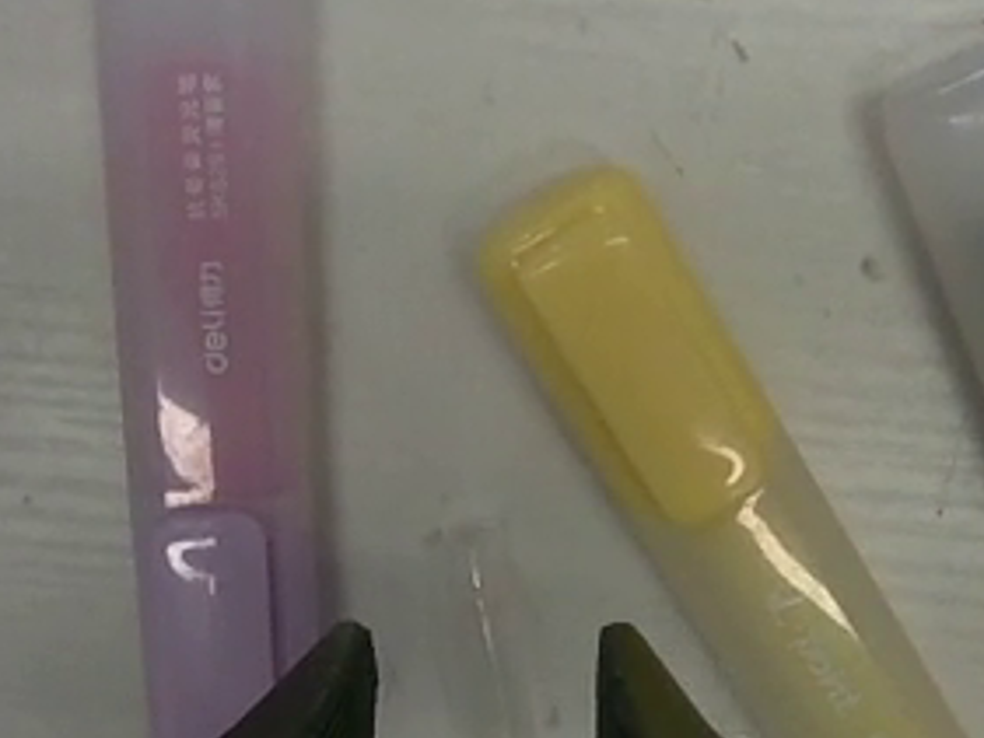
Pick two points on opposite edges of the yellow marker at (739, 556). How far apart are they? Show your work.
Physical size: about 2.3 cm
Endpoints: (677, 593), (828, 504)
Apparent size = sqrt((828 - 677)^2 + (593 - 504)^2) = 175 px
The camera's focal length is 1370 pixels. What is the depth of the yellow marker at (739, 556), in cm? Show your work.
Depth = focal length * physical size / apparent size = 1370 * 2.3 / 175 = 18.0 cm
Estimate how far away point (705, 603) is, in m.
0.183
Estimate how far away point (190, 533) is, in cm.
17.1
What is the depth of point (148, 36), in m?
0.159
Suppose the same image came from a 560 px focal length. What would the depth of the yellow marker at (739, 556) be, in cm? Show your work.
Depth = focal length * physical size / apparent size = 560 * 2.3 / 175 = 7.4 cm
